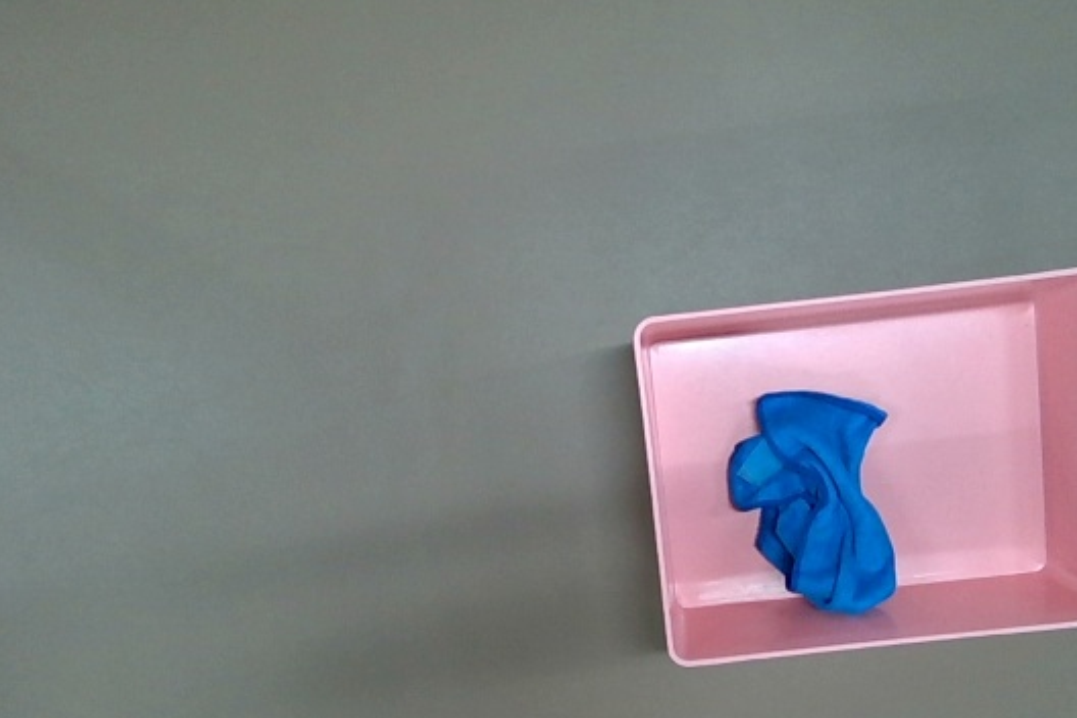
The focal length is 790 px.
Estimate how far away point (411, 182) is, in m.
0.609
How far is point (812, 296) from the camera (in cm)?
60.8
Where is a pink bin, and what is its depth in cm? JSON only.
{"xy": [996, 472], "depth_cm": 62.0}
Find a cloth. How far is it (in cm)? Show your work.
Pixel: (796, 472)
Opposite edges: (804, 393), (816, 604)
Size in the image = sqrt((816 - 804)^2 + (604 - 393)^2) = 211 px
Real size: about 16.1 cm
Depth = focal length * real size / size in the image = 790 * 16.1 / 211 = 60.3 cm
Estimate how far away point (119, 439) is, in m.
0.644
